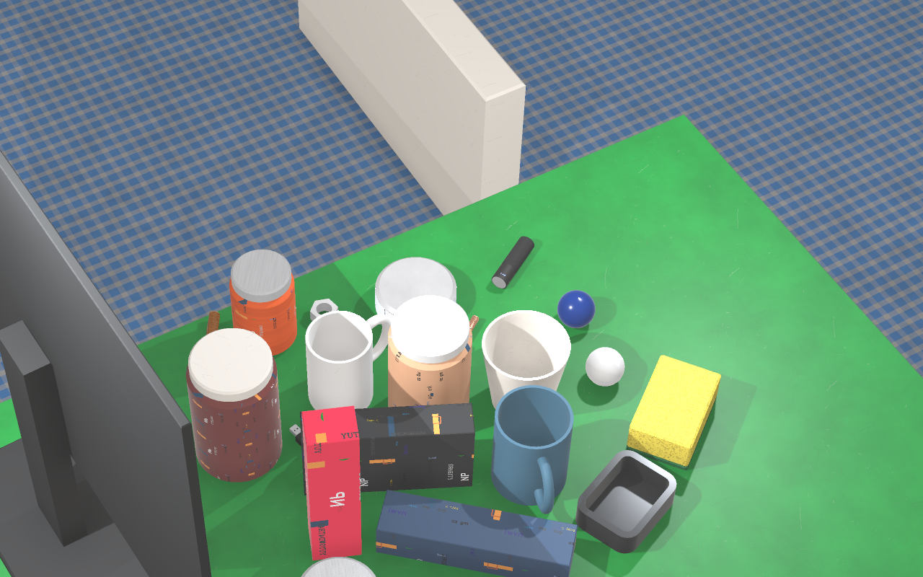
**Compute the norm of the vector from the sponge at 673,412 to the cup at 524,352. Report lengths in metres.**
0.16 metres

**How far does the ball at 605,366 lie from the point of view of this shot? Report lengths in metres.**
2.01 metres

**I'm wondering how far the jar at 234,404 is from pixel 452,465. Report lengths in metres.**
0.22 metres

**What's the range from the camera to the cup at 524,352? Report lengths in metres.**
2.02 metres

**Which of the two, pixel 391,65 or the jar at 234,404, is further from the camera?**
Pixel 391,65

**the camera and pixel 83,482 more than 1 metre apart?**
Yes

**So how far away from us is the sponge at 673,412 in this picture? Report lengths in metres.**
1.97 metres

**Camera distance of pixel 452,465? Report lengths in metres.**
1.92 metres

